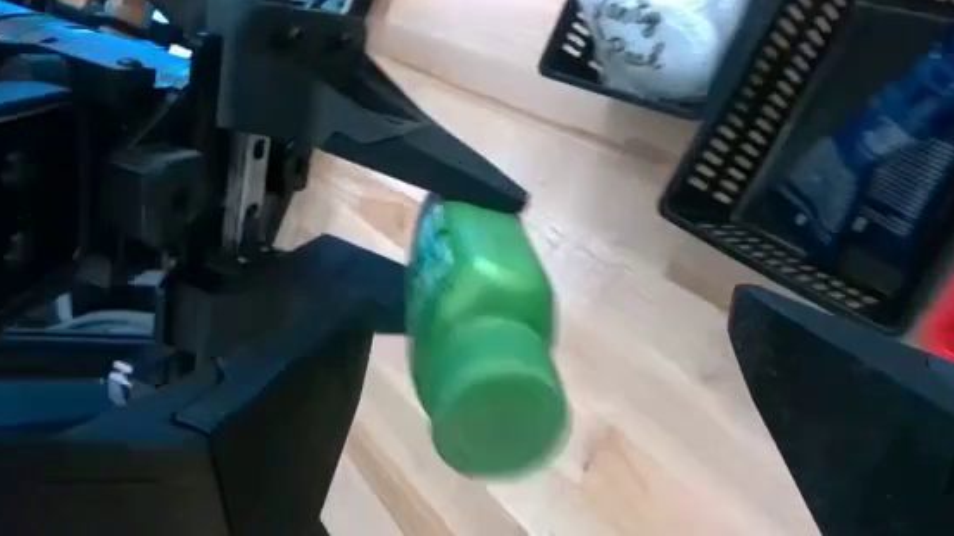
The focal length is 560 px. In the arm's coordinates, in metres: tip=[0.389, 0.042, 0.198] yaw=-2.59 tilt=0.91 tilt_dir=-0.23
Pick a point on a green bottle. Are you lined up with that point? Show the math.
Green bottle: pixel (489, 388)
Going straight down, the gripper lands at: (565, 319)
Offset right in the image ≈ 0.003 m
Offset up in the image ≈ -0.012 m
Image right, in the arm's axes = (cos(yaw), sin(yaw)) = (cos(-2.59), sin(-2.59)) = (-0.852, -0.524)
Image up, in the arm's axes = (-sin(yaw), cos(yaw)) = (0.524, -0.852)
Move = offset right × image right + offset up × image up = 0.003 × (-0.852, -0.524) + (-0.012) × (0.524, -0.852) = (-0.009, 0.009) m
Target = tip + move = (0.389, 0.042) + (-0.009, 0.009) = (0.380, 0.051) m
Length of the move = √((-0.009)² + 0.009²) = 0.013 m
Lined up (within 0.02 m)? 0.013 < 0.02, so yes
